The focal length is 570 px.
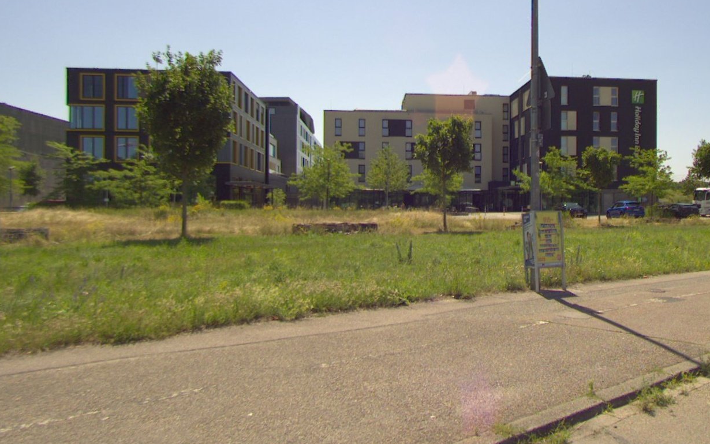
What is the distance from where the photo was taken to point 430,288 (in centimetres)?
829

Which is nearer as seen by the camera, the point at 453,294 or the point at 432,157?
the point at 453,294

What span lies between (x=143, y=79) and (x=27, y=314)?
593 inches

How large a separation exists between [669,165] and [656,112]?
2460 centimetres

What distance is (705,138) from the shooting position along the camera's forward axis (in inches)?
1525

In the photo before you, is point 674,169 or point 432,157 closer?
point 432,157

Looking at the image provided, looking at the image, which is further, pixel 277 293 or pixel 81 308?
pixel 277 293

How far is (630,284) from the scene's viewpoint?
940 centimetres

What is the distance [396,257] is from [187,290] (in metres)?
5.74

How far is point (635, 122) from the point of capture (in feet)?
219

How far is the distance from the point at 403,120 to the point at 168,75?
2311 inches

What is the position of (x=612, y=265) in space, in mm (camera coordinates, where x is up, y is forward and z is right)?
(-807, 10384, 4858)

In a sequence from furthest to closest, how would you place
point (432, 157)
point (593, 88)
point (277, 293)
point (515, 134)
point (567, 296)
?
point (515, 134) → point (593, 88) → point (432, 157) → point (567, 296) → point (277, 293)

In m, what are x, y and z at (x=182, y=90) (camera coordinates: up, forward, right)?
(4.25, 19.97, -5.74)

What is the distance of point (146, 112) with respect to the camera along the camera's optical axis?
20643 mm

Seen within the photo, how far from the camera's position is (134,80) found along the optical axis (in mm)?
19880

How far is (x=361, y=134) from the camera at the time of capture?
77784 millimetres

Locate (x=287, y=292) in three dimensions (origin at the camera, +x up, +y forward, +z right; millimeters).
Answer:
(-828, 7176, -802)

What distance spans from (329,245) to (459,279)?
345 inches

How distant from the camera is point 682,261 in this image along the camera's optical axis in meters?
11.6

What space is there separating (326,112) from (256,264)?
6828 cm

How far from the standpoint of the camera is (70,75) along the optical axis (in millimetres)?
68316

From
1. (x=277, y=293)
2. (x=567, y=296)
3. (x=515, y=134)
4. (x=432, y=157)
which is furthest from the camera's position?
(x=515, y=134)
